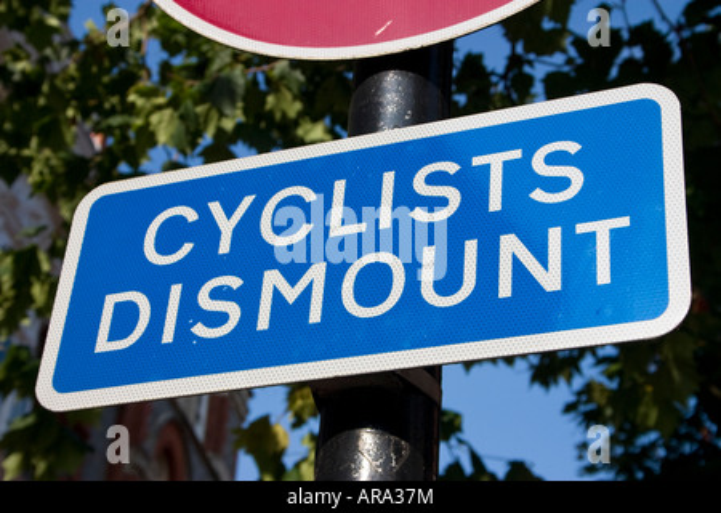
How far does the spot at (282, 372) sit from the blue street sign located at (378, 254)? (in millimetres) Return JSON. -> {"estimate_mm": 109}
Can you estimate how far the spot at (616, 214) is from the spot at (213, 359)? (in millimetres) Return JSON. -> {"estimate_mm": 300}
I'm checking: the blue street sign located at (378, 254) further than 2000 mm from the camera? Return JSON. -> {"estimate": false}
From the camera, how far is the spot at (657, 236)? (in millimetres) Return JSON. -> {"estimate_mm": 970}
